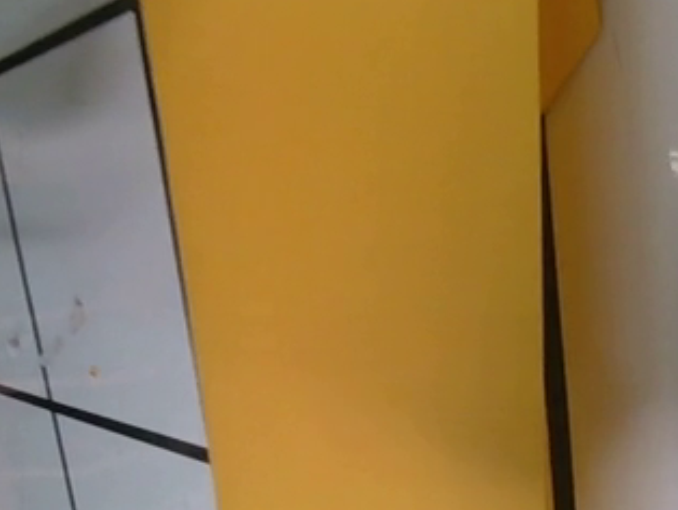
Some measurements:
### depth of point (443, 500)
About 13.3 cm from the camera.

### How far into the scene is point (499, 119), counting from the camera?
Approximately 11.1 cm.

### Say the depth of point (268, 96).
That's 15.1 cm.

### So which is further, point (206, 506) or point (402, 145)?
Point (206, 506).

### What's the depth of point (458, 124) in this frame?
11.7 cm, roughly.

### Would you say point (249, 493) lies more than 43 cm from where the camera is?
no

